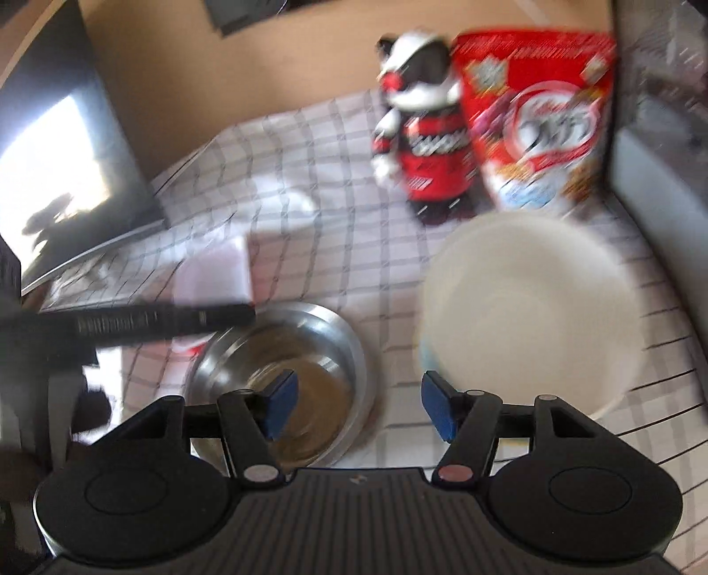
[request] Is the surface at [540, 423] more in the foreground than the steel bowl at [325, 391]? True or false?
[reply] true
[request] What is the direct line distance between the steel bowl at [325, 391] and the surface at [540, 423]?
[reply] approximately 24.6 cm
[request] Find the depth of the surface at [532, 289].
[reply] approximately 22.4 cm
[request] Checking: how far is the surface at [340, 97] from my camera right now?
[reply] approximately 39.1 cm
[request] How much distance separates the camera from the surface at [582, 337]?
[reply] approximately 20.0 cm
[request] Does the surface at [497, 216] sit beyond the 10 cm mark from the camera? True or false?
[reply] true
